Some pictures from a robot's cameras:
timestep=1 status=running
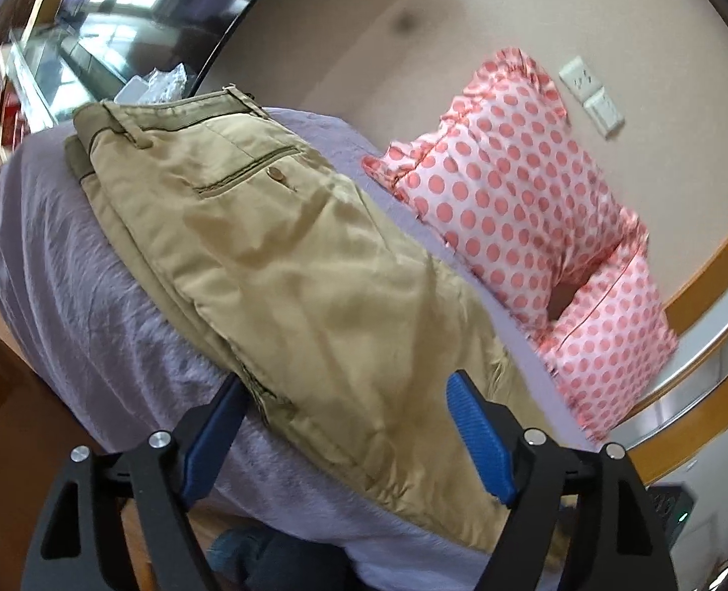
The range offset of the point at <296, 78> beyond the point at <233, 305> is 48.1 cm.
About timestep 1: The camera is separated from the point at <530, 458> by 6.4 cm.
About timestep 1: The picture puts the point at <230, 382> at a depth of 9.9 cm.
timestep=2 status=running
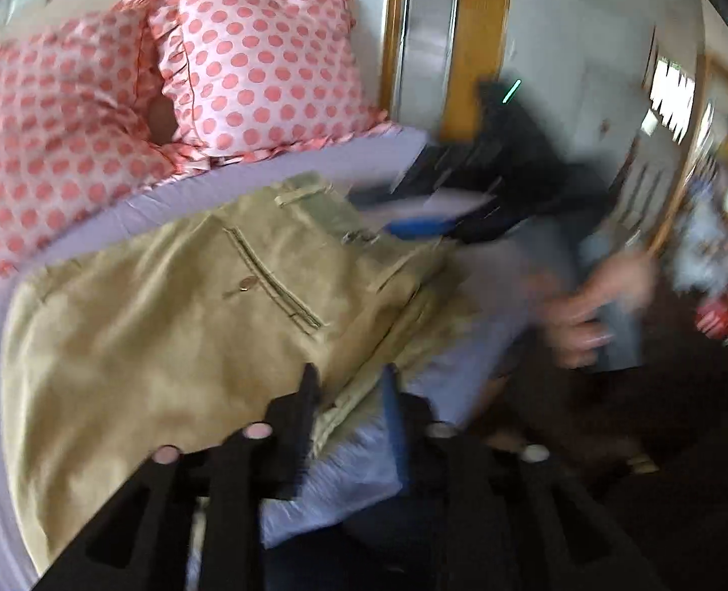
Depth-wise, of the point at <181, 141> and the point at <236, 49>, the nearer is the point at <236, 49>.
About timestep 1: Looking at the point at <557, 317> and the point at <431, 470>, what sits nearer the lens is the point at <431, 470>.
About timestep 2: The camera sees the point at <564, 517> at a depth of 4.4 cm.
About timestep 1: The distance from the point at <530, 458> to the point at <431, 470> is 10.5 cm.
